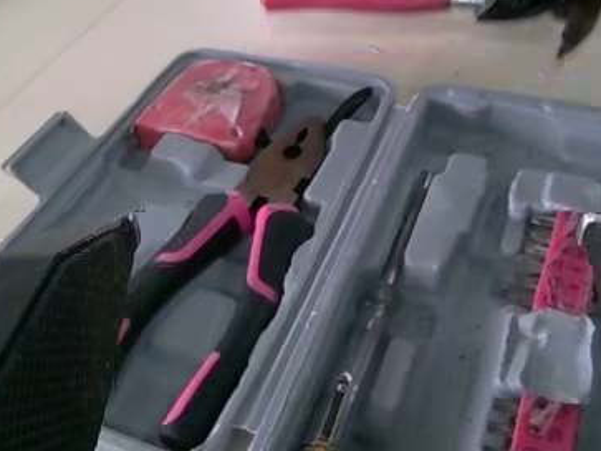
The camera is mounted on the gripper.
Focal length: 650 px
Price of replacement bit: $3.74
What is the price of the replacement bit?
The replacement bit costs $3.74.
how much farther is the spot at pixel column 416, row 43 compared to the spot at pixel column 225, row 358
13.5 cm
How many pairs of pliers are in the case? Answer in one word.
One
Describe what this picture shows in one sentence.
An open grey plastic tool case lies on a pale surface, holding black and pink pliers, a worn red rounded object, a thin metal rod-like tool and a pink strip of small bits.
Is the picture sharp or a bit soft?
The picture is a bit soft, with fine details blurred.
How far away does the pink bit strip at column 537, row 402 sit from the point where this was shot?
19.3 cm
